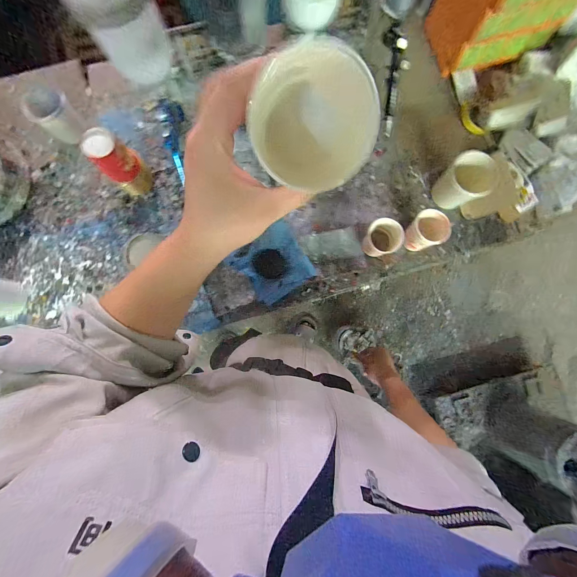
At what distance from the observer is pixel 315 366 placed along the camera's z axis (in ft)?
1.413

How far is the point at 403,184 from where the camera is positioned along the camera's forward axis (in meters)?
0.602

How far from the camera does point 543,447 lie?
1.103 meters

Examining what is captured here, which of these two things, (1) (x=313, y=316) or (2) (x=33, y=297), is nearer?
(2) (x=33, y=297)

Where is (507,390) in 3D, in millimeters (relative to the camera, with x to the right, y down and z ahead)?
(1322, 613, 1572)

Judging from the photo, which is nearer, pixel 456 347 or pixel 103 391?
pixel 103 391

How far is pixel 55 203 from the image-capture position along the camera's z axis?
0.567 metres

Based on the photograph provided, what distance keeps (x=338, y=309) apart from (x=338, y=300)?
5.1 cm

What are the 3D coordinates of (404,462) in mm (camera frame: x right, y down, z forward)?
(113, 170, 255)

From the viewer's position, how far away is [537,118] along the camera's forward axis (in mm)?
541

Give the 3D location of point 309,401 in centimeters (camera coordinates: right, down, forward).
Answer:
(2.2, 11.8, 27.2)

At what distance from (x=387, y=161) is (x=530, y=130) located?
28.7 centimetres

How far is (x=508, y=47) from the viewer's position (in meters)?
0.555

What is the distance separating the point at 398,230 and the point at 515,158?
1.124ft

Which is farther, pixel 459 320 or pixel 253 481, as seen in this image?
pixel 459 320

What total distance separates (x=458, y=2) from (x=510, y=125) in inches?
10.15

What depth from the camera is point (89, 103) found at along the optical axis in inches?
23.44

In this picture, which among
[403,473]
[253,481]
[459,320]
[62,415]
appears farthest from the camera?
[459,320]

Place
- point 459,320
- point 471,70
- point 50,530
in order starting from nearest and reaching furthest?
point 50,530 < point 471,70 < point 459,320

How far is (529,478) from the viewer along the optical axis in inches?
44.51

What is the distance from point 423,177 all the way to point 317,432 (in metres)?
0.616

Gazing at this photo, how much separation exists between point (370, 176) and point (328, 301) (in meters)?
0.984

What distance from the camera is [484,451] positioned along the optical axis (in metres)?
1.300
